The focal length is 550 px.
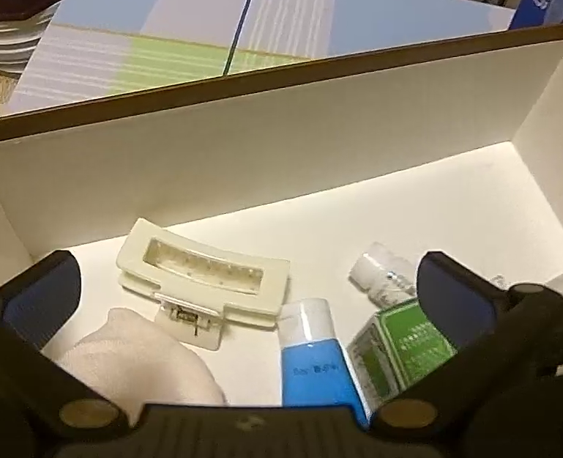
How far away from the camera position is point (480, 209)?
0.347 metres

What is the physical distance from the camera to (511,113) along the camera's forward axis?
1.104 feet

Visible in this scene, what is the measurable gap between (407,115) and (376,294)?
0.100 metres

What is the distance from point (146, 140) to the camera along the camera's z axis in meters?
0.236

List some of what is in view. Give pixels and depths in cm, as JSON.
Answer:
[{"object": "white cap", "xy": [307, 322], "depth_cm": 27.0}, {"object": "green carton", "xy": [399, 341], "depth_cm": 23.9}]

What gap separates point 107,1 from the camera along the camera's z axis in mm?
404

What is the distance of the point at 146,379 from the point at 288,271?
9.0 cm

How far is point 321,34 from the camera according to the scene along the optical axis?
1.356 ft

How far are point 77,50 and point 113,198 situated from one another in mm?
172

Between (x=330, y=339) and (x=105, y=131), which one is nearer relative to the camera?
(x=105, y=131)

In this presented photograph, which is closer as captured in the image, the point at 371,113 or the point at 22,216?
the point at 22,216

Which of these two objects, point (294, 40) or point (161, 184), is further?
point (294, 40)

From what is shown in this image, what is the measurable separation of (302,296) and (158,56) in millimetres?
207

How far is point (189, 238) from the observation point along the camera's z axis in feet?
1.018

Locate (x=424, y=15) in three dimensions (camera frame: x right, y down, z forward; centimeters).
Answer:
(12.8, -18.1, 44.0)

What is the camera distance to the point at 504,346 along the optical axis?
8.2cm

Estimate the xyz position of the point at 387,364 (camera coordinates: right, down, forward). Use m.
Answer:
(0.048, 0.062, 0.240)

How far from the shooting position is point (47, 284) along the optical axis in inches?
4.72
